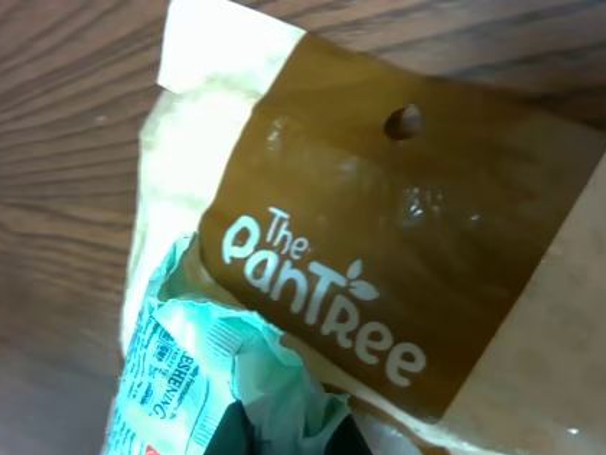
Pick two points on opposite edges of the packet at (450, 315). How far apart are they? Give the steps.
Real size: about 6.7 cm
Opposite edges: (409, 437), (521, 106)
Size in pixels = sqrt((521 - 409)^2 + (437 - 106)^2) = 349 px
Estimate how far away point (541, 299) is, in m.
0.078
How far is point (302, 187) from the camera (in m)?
0.097
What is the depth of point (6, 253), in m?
0.218
